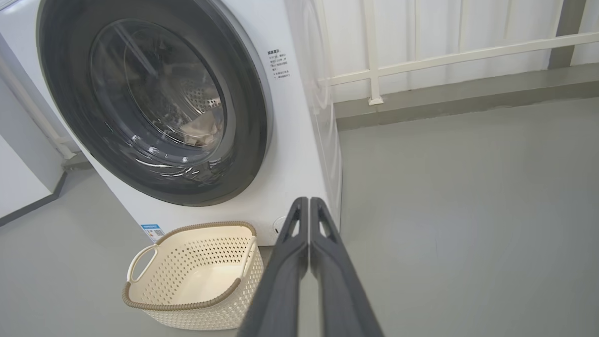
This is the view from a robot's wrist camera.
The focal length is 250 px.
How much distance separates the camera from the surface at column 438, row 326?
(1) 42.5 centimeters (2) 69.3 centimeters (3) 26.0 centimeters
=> 1
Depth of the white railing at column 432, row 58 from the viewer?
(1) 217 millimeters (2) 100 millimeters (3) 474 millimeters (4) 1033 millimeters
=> 4
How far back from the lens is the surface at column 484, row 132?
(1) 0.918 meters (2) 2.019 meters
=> 1
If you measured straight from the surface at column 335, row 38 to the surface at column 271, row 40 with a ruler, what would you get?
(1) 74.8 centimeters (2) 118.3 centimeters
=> 1
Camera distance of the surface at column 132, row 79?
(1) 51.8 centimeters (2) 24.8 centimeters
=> 1
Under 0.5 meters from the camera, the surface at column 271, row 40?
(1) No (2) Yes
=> 2
